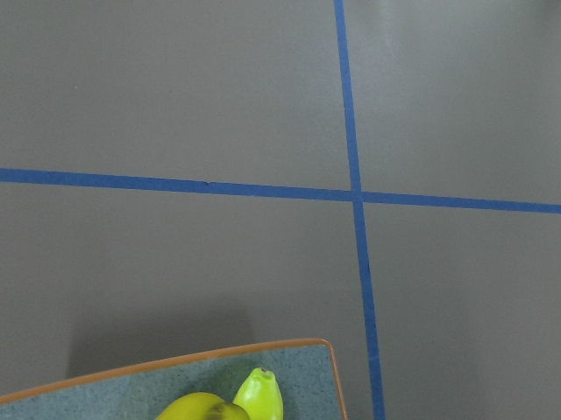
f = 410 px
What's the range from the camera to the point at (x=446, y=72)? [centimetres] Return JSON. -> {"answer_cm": 44.3}
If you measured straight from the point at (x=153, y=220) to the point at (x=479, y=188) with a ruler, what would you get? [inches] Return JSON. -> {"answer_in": 12.5}
